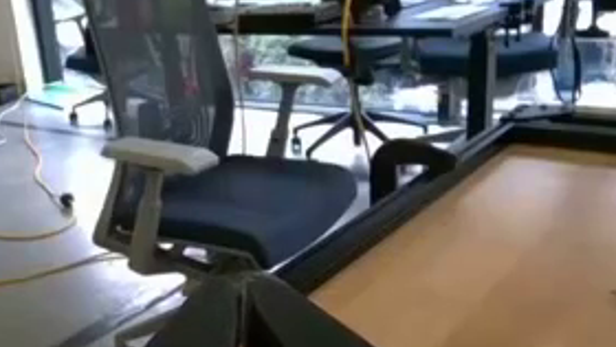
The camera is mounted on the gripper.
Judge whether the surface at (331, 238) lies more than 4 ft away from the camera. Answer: No.
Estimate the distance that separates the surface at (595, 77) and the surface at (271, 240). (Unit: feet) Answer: 6.5 ft.
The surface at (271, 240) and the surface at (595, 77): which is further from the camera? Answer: The surface at (595, 77).
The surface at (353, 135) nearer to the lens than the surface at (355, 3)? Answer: No.
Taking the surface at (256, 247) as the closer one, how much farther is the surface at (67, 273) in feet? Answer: 2.9 ft.
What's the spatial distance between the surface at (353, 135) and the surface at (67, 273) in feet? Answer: 4.5 ft.
